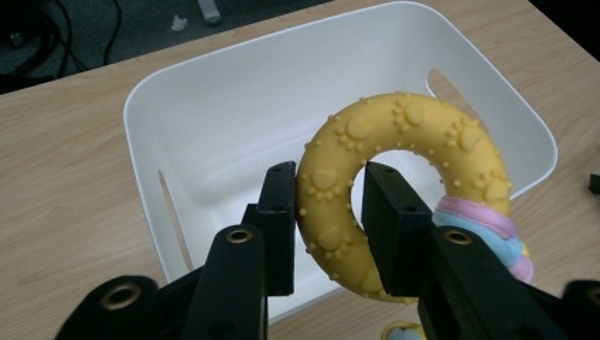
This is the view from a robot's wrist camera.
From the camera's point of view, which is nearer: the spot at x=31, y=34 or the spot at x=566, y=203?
The spot at x=566, y=203.
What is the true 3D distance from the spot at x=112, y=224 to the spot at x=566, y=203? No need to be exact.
20 inches.
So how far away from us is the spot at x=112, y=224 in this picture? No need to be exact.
12 inches.
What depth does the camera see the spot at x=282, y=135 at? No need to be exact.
13 inches.
